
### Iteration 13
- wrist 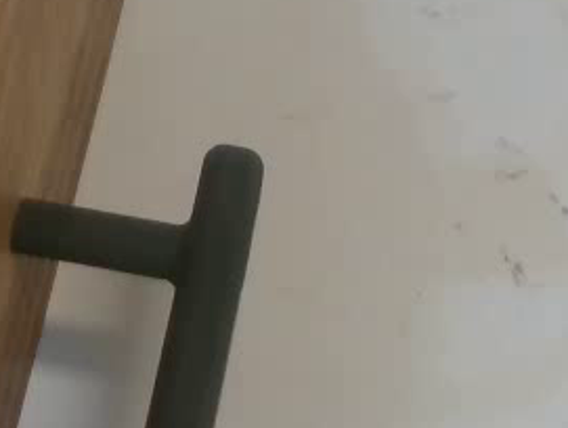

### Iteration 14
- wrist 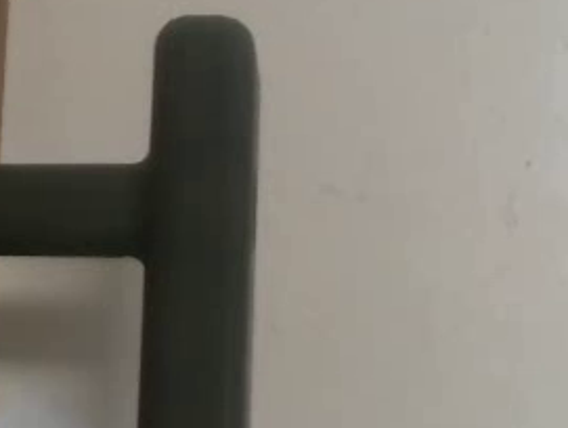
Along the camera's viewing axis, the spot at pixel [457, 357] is 23.8 centimetres out.
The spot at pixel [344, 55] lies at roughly 25.3 centimetres from the camera.
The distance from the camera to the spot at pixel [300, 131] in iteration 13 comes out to 38.3 centimetres.
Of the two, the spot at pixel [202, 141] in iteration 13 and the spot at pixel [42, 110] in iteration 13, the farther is the spot at pixel [202, 141] in iteration 13.
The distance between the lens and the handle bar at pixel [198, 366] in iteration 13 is 27.8 centimetres.
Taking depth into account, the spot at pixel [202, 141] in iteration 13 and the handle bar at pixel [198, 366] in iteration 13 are 11.8 centimetres apart.
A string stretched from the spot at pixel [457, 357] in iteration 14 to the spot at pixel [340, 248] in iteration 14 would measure 3.0 centimetres.
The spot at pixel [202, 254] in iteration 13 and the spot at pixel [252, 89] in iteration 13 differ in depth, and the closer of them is the spot at pixel [202, 254] in iteration 13.
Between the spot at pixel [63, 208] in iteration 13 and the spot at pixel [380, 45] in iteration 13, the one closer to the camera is the spot at pixel [63, 208] in iteration 13.
